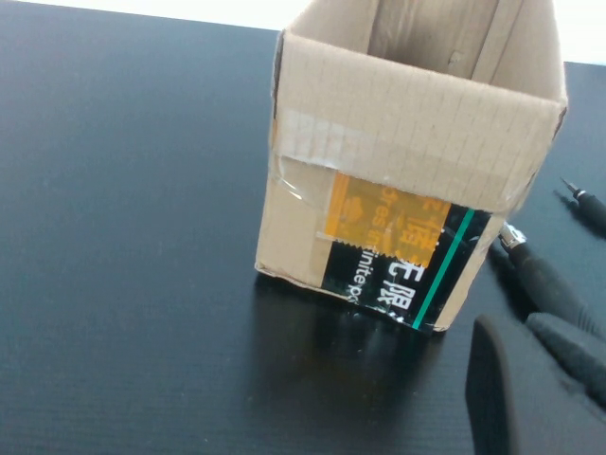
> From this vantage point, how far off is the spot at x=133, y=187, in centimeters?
roughly 34.4 cm
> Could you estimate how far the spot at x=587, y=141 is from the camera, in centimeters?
roughly 45.0 cm
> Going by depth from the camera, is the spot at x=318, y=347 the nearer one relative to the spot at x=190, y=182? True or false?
true
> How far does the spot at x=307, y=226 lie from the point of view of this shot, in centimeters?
roughly 27.1 cm
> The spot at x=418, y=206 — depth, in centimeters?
roughly 24.3 cm
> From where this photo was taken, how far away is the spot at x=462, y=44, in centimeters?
roughly 37.8 cm
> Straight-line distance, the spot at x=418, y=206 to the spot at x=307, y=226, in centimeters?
roughly 5.5 cm
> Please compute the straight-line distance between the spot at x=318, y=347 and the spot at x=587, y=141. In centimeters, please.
roughly 30.6 cm
